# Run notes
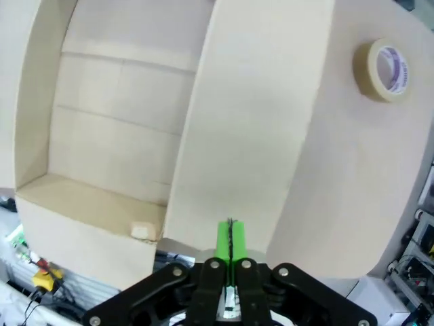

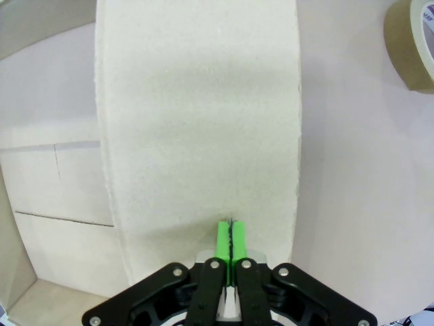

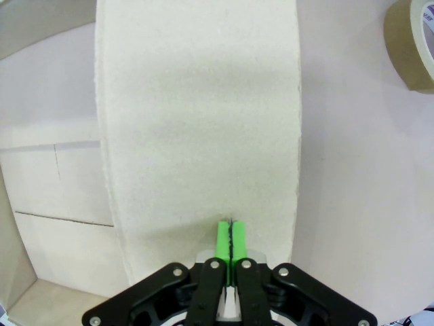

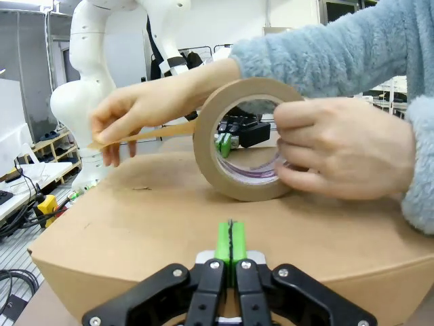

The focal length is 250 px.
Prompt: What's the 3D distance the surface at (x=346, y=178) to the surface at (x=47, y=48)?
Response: 155.0 inches

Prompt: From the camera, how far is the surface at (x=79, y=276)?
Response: 5.8 inches

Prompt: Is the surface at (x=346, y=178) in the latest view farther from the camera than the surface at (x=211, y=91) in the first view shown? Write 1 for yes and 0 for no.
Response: 0

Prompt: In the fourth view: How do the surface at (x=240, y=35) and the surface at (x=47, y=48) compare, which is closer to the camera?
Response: the surface at (x=47, y=48)

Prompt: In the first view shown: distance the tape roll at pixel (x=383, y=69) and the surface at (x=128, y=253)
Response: 20.3 inches

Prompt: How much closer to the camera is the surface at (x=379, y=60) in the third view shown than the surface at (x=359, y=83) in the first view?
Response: 6.0 inches

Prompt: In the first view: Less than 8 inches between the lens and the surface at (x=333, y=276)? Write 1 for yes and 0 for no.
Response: 0

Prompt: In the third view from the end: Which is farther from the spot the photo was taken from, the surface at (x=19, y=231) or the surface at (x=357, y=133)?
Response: the surface at (x=19, y=231)

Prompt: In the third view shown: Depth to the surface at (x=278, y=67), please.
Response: 4.3 inches

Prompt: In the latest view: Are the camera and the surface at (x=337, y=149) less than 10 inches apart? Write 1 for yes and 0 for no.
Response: 1

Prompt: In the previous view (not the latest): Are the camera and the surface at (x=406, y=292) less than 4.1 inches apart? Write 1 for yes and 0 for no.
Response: 0

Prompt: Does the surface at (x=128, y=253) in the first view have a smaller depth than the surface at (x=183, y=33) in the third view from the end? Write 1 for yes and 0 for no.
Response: 0

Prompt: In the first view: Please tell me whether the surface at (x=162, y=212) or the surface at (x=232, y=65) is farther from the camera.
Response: the surface at (x=162, y=212)

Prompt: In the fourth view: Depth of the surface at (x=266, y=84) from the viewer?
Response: 7.5 inches

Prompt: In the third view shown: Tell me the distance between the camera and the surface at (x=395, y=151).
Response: 8.2 inches

